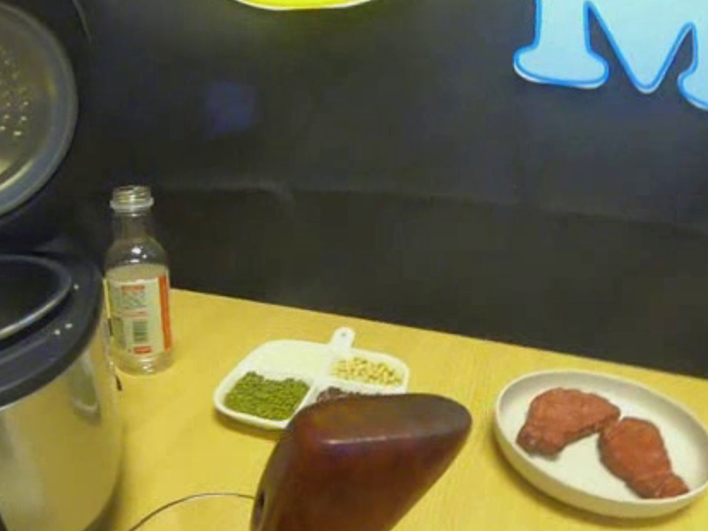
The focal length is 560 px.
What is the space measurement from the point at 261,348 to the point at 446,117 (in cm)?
38.4

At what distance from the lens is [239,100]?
696 mm

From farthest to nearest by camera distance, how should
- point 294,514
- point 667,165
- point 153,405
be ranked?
point 667,165 > point 153,405 > point 294,514

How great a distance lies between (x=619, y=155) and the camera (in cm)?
61.7

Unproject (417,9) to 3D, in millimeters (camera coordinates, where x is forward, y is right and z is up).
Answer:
(626, 87, 372)

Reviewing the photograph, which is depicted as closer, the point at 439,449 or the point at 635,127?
the point at 439,449

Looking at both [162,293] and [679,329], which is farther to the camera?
[679,329]

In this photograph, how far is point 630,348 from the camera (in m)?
0.670

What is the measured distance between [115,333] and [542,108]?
0.559 metres

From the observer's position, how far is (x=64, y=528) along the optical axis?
21.0cm

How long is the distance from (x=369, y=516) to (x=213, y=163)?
0.703m

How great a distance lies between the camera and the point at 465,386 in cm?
51.3

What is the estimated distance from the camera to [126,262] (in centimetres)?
45.6

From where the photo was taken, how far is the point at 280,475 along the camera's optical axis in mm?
82

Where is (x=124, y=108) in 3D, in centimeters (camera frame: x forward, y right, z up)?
(72.8, -32.3, 27.3)

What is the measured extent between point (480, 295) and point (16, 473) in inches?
23.67

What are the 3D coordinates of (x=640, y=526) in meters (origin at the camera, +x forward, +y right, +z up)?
(0.309, 0.210, -0.195)

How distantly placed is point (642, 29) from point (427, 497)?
2.158 ft

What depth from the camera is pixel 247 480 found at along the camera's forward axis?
34.7cm

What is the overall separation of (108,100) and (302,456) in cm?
80.4

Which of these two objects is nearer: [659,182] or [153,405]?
[153,405]

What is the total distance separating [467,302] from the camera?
70.5 cm

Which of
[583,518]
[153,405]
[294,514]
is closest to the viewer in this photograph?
[294,514]
